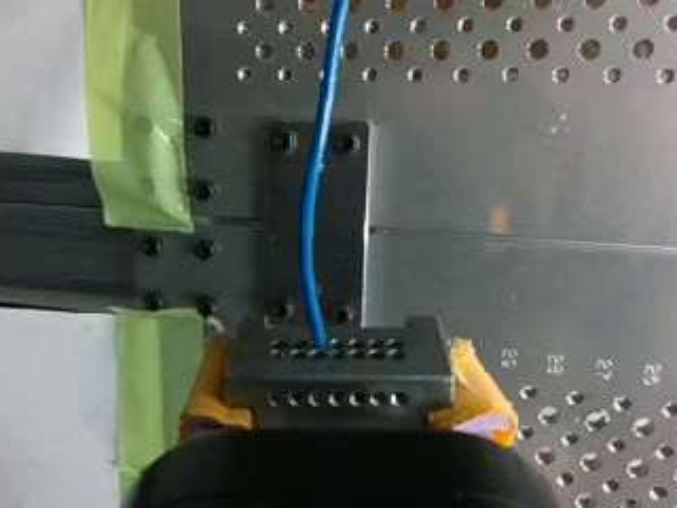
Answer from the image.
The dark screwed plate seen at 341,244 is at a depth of 0.300 m.
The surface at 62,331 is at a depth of 0.350 m.
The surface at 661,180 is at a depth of 0.266 m.
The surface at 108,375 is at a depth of 0.348 m.
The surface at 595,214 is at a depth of 0.274 m.
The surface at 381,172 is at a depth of 0.293 m.
